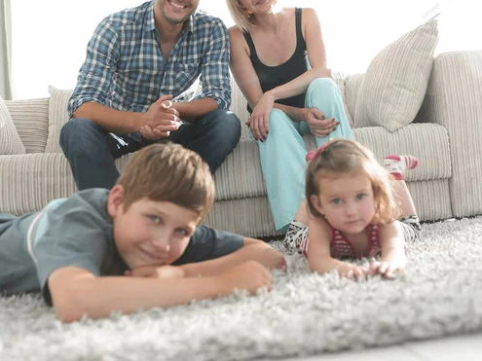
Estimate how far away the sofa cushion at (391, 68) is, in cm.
213.7
